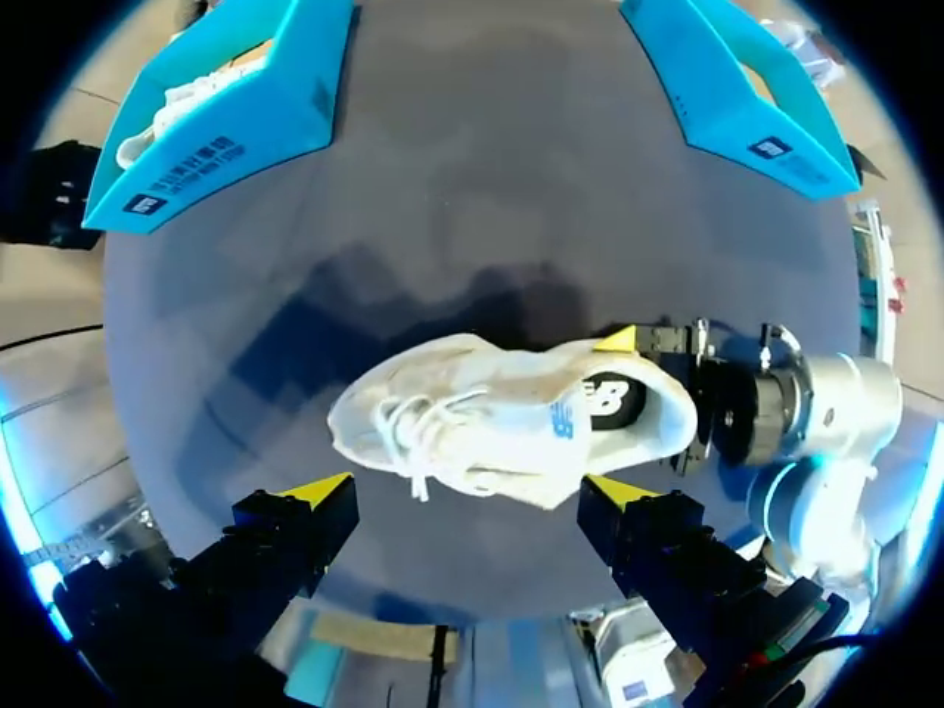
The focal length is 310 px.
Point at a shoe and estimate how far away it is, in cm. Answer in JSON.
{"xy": [483, 419], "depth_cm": 19.5}
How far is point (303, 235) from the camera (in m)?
0.261
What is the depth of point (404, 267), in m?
0.268
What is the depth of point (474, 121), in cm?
24.3
